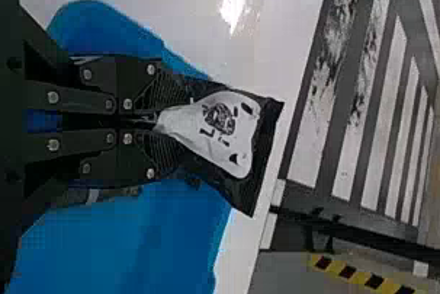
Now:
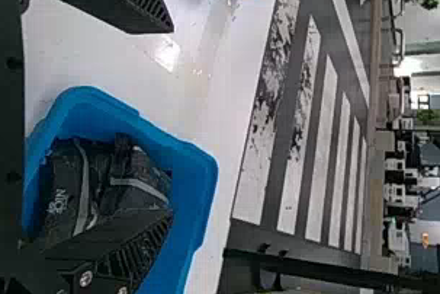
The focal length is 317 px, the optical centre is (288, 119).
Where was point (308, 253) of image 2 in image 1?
[363, 221]
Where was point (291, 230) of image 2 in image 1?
[346, 197]
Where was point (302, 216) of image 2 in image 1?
[359, 184]
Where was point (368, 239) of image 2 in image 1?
[427, 215]
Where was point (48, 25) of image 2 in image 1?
out of view
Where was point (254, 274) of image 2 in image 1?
[307, 234]
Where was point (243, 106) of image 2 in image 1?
[296, 56]
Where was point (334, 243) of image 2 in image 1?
[391, 214]
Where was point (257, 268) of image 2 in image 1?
[310, 229]
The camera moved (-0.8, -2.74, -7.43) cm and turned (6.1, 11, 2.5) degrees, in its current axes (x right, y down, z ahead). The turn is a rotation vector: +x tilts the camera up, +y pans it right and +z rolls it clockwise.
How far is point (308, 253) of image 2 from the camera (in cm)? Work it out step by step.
In image 1: (363, 221)
Lens distortion: small
Corrected for the turn = (363, 221) rotated by (-6.1, -11, -2.5) degrees = (308, 254)
Parallax in y = 254 - 253 = 1 px, too small to triangulate
Depth ~ 332.7 cm
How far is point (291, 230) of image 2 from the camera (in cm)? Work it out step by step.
In image 1: (346, 197)
Lens distortion: small
Corrected for the turn = (346, 197) rotated by (-6.1, -11, -2.5) degrees = (289, 231)
Parallax in x = 289 - 291 = -2 px, too small to triangulate
Depth ~ 288.4 cm
